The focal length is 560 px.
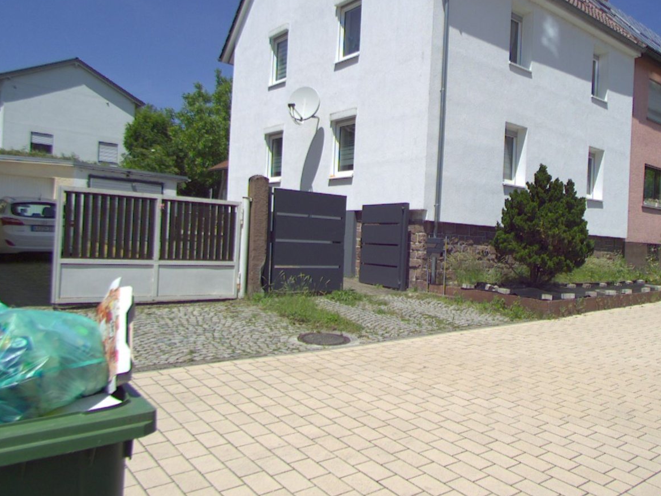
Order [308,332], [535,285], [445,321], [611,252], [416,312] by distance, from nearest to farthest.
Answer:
[308,332] → [445,321] → [416,312] → [535,285] → [611,252]

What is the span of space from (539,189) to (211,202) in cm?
673

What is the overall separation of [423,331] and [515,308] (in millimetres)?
2519

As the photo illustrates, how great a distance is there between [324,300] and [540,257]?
4493mm

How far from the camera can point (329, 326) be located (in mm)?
7709

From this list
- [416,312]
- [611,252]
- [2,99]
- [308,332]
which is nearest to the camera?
[308,332]

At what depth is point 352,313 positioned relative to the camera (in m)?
8.89

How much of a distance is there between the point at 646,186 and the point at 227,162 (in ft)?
46.3

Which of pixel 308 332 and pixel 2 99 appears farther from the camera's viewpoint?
pixel 2 99

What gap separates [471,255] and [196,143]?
22.3m

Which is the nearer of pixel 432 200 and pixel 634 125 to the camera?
pixel 432 200

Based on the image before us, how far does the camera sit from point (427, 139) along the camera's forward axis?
11286mm

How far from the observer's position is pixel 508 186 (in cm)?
1288

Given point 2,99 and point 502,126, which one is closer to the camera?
point 502,126

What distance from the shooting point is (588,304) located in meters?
9.79

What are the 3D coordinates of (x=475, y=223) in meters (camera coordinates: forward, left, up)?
(12.29, -3.25, 0.53)

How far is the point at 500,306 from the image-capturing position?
32.0 feet

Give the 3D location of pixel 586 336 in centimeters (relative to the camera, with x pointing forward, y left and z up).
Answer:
(752, -355, -119)

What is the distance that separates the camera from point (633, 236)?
54.7ft

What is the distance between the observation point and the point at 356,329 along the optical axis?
24.8ft

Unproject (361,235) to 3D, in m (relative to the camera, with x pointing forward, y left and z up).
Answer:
(13.02, -0.74, 0.27)

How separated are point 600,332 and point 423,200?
179 inches

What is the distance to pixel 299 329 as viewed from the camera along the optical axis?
25.0ft
